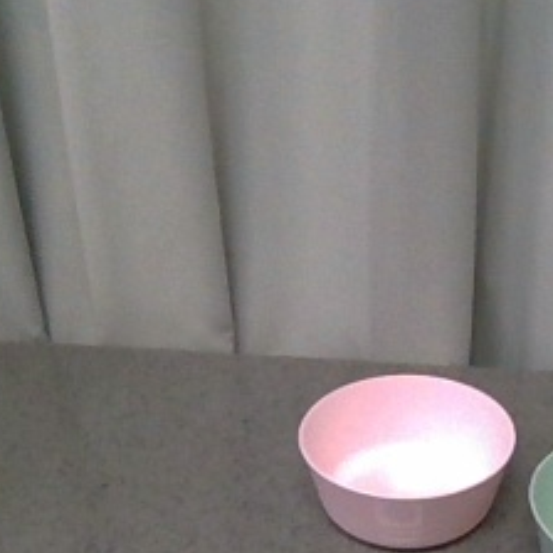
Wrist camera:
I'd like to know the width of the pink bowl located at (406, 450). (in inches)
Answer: About 4.4 in.
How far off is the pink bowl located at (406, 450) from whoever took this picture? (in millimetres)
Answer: About 597 mm.
